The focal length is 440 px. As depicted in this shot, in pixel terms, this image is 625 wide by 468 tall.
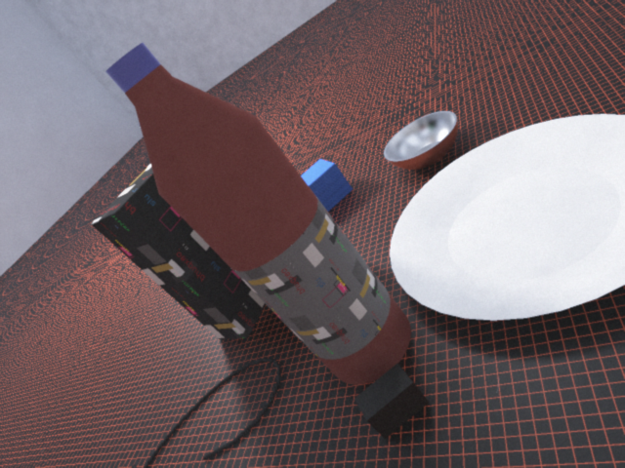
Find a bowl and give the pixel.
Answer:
[422,140]

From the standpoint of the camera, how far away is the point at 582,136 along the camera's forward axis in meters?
0.431

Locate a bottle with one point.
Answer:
(264, 220)

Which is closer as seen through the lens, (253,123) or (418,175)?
(253,123)

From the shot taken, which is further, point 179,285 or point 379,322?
point 179,285

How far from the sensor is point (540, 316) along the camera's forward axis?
334mm

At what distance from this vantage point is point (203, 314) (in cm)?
54.0

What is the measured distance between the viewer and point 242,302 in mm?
546

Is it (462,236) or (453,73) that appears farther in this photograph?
(453,73)

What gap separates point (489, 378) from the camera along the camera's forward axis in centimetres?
32.1

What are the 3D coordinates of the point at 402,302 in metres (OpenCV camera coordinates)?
(0.089, 0.068, 0.431)

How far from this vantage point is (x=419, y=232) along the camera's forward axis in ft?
1.550

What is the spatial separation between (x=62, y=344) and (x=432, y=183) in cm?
84.5

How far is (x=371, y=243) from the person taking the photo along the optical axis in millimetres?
537

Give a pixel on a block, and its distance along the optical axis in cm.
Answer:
(391, 401), 32.2 cm

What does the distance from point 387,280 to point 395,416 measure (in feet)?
0.546

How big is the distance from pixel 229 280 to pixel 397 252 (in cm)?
21.1

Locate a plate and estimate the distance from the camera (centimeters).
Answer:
[520,223], 41.1 centimeters

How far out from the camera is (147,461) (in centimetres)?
47.4

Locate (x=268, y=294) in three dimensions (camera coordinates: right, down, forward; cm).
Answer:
(-3.4, 4.7, 33.4)

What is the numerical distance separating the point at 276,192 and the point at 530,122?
38.4cm
